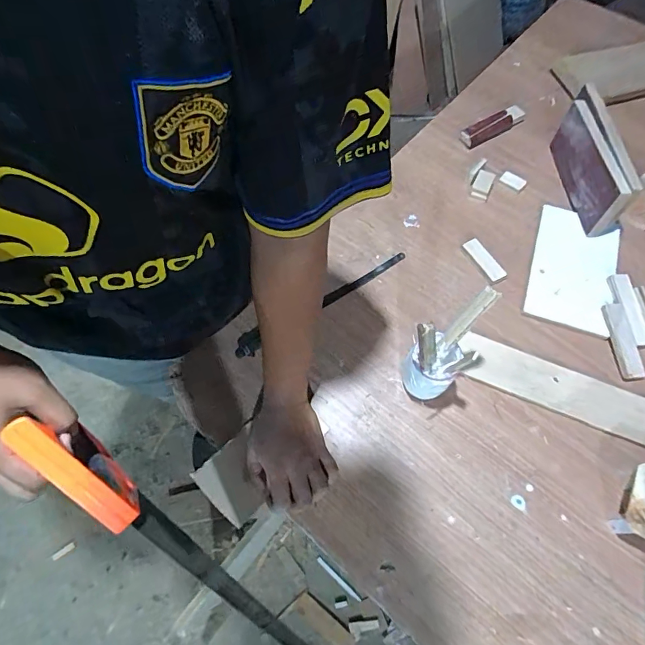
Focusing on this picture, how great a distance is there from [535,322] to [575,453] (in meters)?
0.19

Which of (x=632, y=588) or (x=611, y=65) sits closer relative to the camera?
(x=632, y=588)

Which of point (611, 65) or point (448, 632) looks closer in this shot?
point (448, 632)

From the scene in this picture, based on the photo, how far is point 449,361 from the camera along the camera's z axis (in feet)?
1.79

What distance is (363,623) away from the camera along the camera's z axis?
1.10 meters

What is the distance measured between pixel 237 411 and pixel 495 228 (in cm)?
49.7

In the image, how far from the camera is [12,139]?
8.61 inches

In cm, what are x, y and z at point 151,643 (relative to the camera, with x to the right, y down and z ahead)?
(-43.2, 80.8, 109.8)

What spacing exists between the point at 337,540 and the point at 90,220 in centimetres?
44.7

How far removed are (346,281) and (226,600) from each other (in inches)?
37.33

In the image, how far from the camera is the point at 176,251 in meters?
0.35

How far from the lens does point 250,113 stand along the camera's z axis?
0.851ft

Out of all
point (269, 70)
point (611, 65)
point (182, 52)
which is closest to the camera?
point (182, 52)

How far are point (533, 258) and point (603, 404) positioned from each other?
0.770 feet

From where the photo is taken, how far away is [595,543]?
0.53m

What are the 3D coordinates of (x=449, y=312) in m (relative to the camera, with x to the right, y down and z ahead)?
(0.188, -0.016, 0.648)

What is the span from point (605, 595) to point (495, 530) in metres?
0.13

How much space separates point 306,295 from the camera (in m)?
0.44

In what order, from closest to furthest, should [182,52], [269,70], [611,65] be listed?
[182,52]
[269,70]
[611,65]

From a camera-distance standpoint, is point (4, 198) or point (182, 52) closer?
point (182, 52)

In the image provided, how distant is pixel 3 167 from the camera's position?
0.762 ft

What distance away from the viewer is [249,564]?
45.57 inches

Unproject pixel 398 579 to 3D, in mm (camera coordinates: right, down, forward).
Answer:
(89, 303, 514)
